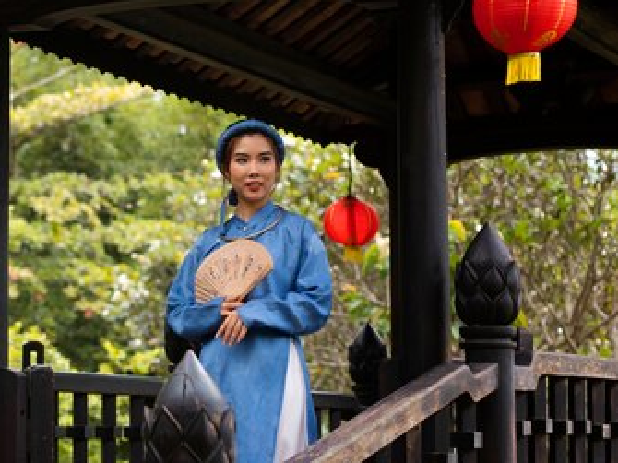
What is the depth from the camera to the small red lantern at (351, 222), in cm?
1026.6
